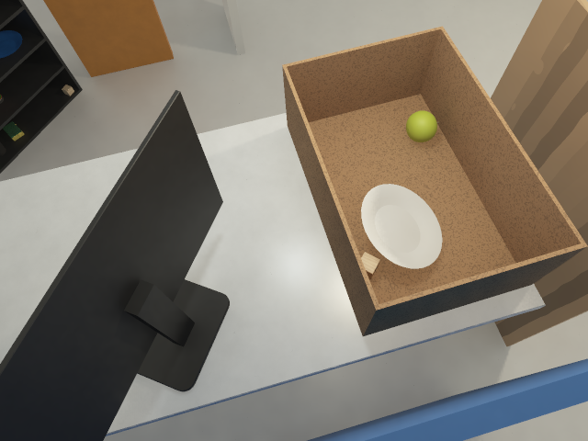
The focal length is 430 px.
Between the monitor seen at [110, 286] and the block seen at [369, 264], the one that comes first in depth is the monitor.
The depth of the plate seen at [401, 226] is 100 cm.
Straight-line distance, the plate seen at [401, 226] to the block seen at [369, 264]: 13 cm.
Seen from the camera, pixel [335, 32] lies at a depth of 262 cm.
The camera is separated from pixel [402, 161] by 111 cm.
